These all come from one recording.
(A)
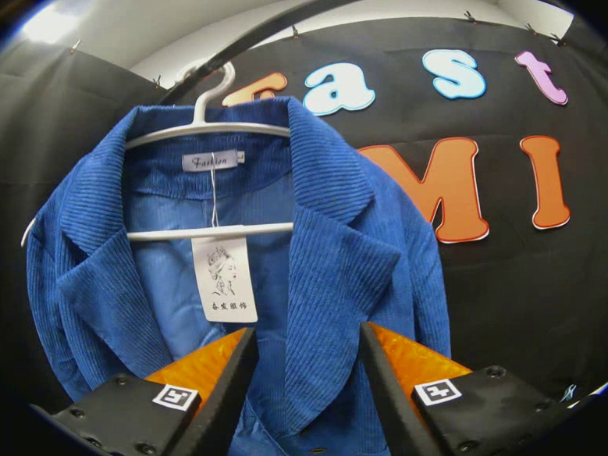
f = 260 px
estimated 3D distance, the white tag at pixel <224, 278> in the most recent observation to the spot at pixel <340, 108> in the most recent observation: 73.3 cm.
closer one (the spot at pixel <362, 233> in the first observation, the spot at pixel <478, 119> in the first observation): The spot at pixel <362, 233> in the first observation.
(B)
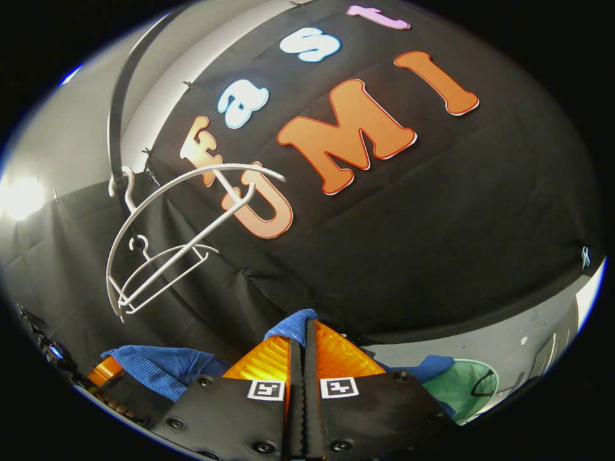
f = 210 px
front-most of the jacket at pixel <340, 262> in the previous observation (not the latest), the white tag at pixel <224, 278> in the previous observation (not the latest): The jacket.
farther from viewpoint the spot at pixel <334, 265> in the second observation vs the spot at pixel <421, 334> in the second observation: The spot at pixel <421, 334> in the second observation.
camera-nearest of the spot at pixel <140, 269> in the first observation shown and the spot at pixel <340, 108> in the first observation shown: The spot at pixel <140, 269> in the first observation shown.
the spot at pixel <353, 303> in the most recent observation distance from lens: 102.3 cm.
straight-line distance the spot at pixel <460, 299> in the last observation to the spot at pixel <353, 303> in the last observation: 59.8 cm.
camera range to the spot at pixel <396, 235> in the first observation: 19.6 cm.
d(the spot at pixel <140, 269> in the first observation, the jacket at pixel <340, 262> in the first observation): 16.0 cm.
